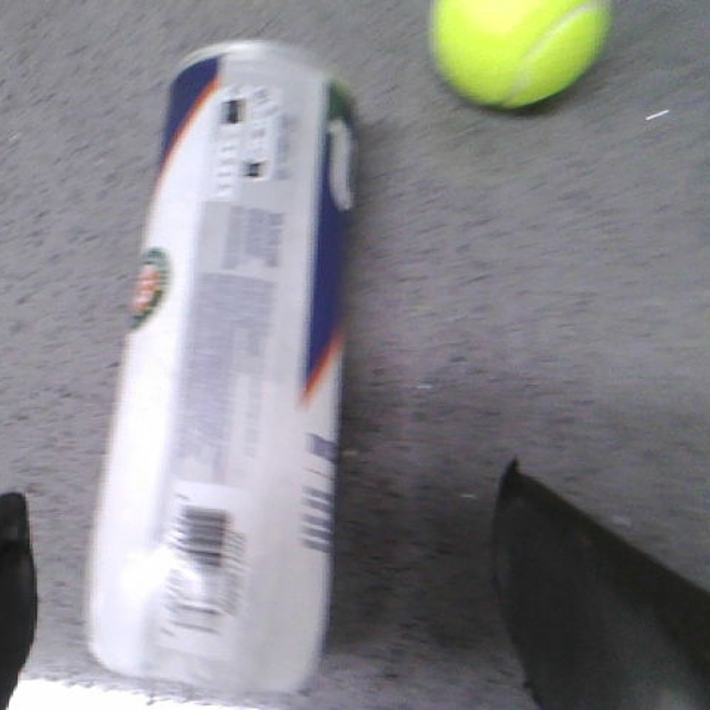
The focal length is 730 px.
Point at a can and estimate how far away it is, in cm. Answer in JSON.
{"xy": [213, 521], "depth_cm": 20.5}
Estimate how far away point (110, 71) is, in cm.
35.3
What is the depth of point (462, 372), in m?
0.289
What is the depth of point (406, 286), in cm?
30.3
